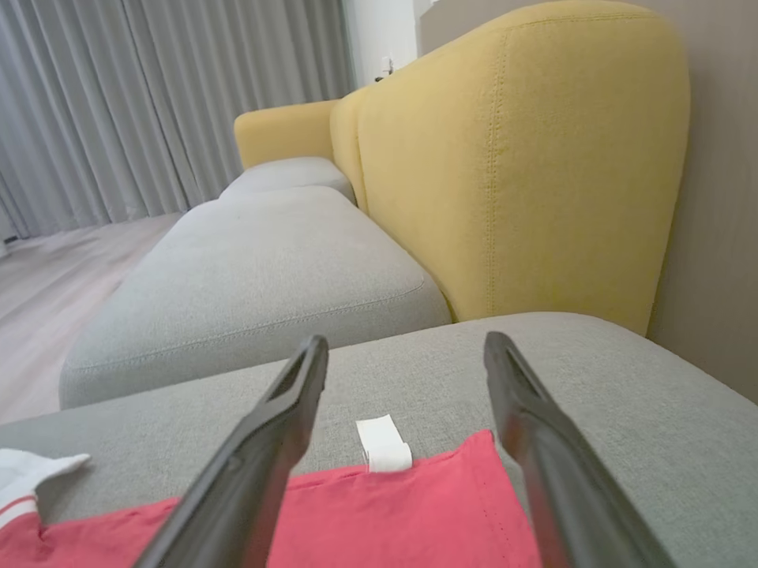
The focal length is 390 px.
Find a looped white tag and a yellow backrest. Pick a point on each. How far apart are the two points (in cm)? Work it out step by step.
Looped white tag: pixel (388, 452), depth ≈ 22.8 cm
Yellow backrest: pixel (525, 128), depth ≈ 43.7 cm
Difference across the image ≈ 32.7 cm
Depth difference = 43.7 − 22.8 = 20.9 cm
Straight-line distance = √(difference across the image² + depth difference²) = √(32.7² + 20.9²) = 38.8 cm
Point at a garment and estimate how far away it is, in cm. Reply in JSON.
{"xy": [430, 515], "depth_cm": 19.7}
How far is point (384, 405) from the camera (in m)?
0.289
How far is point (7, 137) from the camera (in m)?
2.702
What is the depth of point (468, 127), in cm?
47.2
